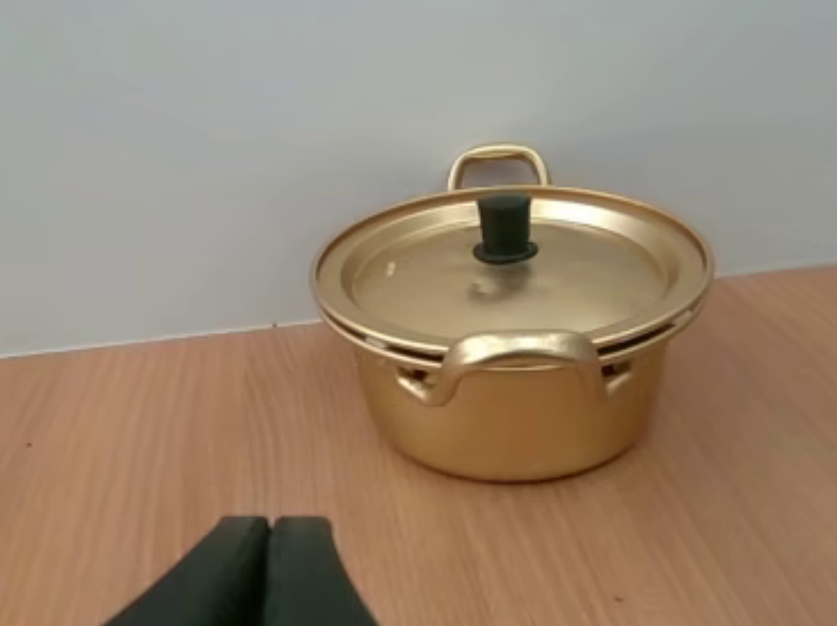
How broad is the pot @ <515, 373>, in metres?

0.159 metres

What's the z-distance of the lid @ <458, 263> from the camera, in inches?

15.1 inches

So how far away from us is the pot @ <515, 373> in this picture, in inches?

12.3 inches

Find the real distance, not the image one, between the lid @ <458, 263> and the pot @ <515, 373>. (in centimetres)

8.4 centimetres

